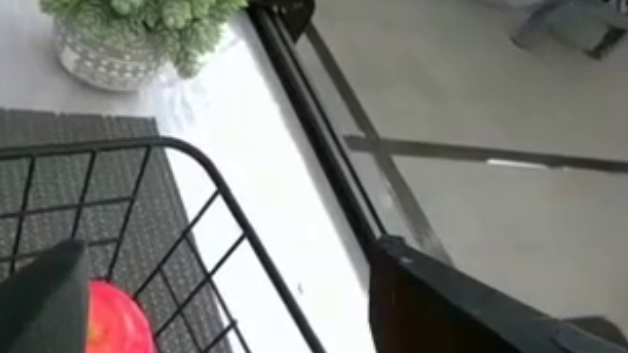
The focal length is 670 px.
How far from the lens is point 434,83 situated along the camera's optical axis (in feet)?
8.73

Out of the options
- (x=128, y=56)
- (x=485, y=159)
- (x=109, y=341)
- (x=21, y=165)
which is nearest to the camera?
(x=109, y=341)

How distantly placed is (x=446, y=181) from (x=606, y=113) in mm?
1301

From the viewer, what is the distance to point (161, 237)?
42.1 centimetres

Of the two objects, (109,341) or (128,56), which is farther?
(128,56)

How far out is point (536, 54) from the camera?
3295 millimetres

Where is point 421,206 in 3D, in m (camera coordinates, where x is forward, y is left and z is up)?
(2.096, -0.309, -0.087)

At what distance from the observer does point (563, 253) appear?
2.29 m

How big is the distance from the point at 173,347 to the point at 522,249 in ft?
6.43

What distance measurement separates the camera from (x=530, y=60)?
3223mm

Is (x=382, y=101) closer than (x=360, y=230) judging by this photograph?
No

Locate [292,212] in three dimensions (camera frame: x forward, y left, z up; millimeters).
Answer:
(501, 18, -26)

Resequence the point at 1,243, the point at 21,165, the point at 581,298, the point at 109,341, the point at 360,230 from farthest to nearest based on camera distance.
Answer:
the point at 581,298 → the point at 360,230 → the point at 21,165 → the point at 1,243 → the point at 109,341

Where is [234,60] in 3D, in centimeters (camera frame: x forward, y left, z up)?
(59.3, 7.2, 10.4)

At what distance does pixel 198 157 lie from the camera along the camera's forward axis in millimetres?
306

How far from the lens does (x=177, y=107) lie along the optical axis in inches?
20.23

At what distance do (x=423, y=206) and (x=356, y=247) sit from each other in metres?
1.62

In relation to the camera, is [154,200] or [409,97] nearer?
[154,200]

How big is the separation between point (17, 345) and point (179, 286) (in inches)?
13.60

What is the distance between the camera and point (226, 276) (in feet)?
1.41

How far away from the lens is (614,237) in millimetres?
2516

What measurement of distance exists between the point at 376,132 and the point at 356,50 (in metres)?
0.46

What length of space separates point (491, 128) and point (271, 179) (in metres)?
2.23
